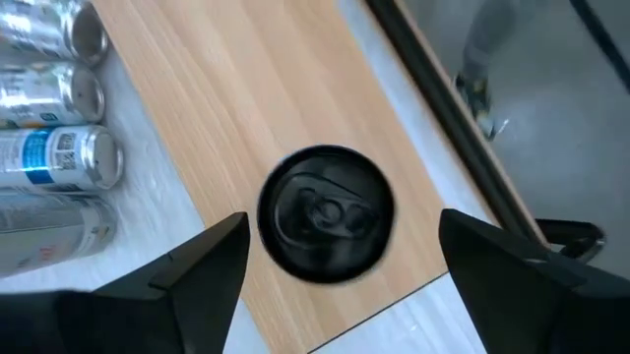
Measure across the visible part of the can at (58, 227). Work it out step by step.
Real size ≈ 5.0 cm
Edge pixels: (58, 196), (58, 262)
Apparent size = 262 − 196 = 66 px
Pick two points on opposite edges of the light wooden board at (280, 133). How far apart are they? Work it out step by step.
Real size ≈ 19.2 cm
Edge pixels: (185, 183), (377, 84)
Apparent size = √((377 − 185)² + (183 − 84)²) = 216 px
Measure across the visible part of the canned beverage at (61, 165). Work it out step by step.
Real size ≈ 5.4 cm
Edge pixels: (61, 127), (61, 192)
Apparent size = 192 − 127 = 65 px
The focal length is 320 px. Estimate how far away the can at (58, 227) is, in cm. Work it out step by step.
Distance from the camera = focal length × real size / apparent size = 320 × 5.0 / 66 = 24.2 cm
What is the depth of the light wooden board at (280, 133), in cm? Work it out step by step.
Distance from the camera = focal length × real size / apparent size = 320 × 19.2 / 216 = 28.4 cm
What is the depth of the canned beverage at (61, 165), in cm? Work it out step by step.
Distance from the camera = focal length × real size / apparent size = 320 × 5.4 / 65 = 26.6 cm
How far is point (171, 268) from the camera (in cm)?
6.8
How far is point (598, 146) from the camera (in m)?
1.274
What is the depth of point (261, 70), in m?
0.286
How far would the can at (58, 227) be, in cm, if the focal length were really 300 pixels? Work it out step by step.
Distance from the camera = focal length × real size / apparent size = 300 × 5.0 / 66 = 22.7 cm
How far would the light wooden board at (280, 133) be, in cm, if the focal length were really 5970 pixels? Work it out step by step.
Distance from the camera = focal length × real size / apparent size = 5970 × 19.2 / 216 = 530.7 cm
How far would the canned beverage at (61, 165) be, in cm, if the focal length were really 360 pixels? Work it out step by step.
Distance from the camera = focal length × real size / apparent size = 360 × 5.4 / 65 = 29.9 cm
